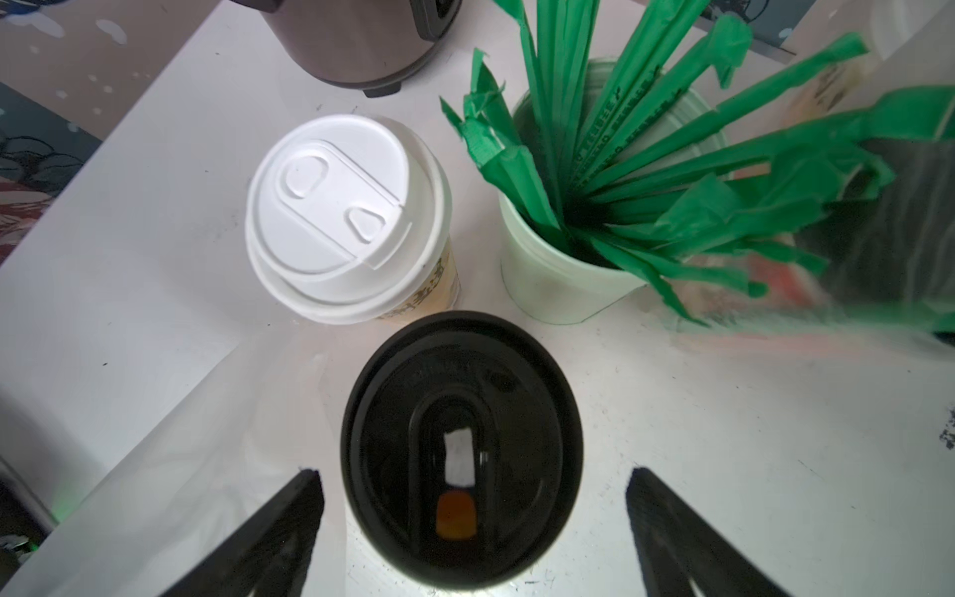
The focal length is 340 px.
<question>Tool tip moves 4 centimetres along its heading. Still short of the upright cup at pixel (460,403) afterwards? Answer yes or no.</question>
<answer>no</answer>
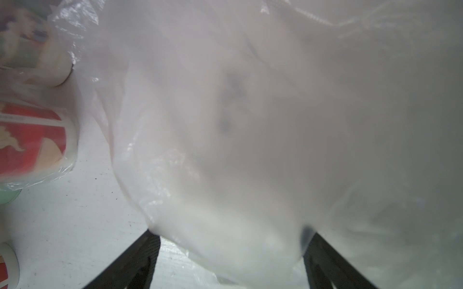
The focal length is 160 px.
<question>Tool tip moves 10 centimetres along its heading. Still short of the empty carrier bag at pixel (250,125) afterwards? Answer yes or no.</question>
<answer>no</answer>
